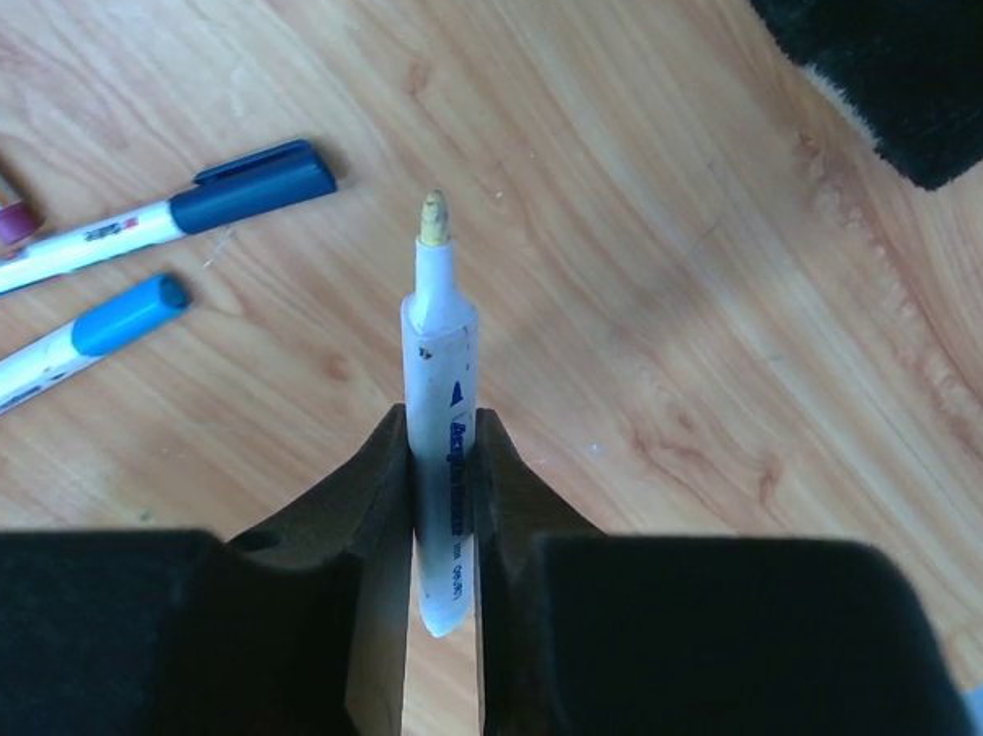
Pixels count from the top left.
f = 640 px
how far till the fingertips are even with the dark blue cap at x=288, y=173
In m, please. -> 0.049 m
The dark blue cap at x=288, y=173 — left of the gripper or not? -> yes
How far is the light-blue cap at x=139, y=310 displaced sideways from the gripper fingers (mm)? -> left: 83 mm
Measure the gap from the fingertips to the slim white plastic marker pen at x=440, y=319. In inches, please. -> 2.0 in
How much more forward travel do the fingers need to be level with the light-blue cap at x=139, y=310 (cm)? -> 3.4 cm
